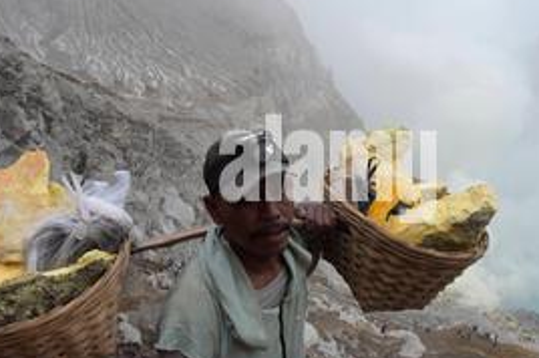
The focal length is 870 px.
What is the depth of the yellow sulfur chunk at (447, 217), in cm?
270.9
